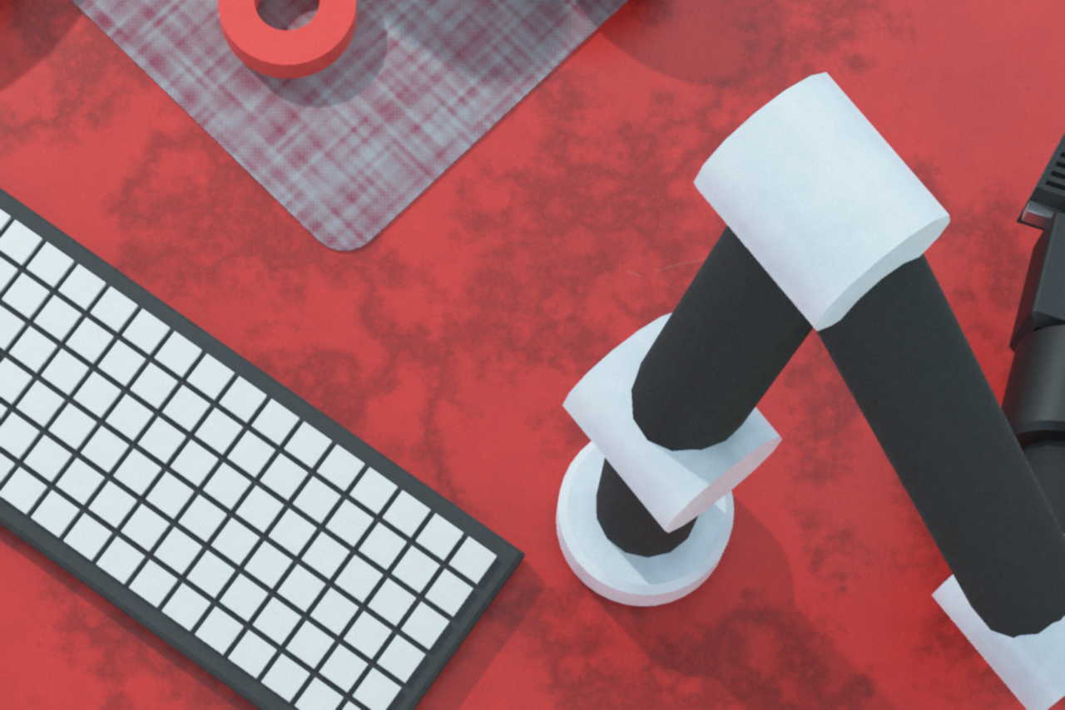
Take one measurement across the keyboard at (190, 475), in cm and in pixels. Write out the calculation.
Physical span ≈ 13.0 cm
Edge pixels: (105, 598), (263, 370)
Apparent span = √((263 - 105)² + (598 - 370)²) = 277 px
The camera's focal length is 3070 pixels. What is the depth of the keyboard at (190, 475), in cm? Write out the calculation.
Distance from the camera = focal length × physical span / apparent span = 3070 × 13.0 / 277 = 144.1 cm
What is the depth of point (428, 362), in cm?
147.0
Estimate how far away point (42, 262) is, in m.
1.460
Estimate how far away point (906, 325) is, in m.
1.109
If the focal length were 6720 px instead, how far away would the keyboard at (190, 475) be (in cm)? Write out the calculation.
Distance from the camera = focal length × physical span / apparent span = 6720 × 13.0 / 277 = 315.4 cm
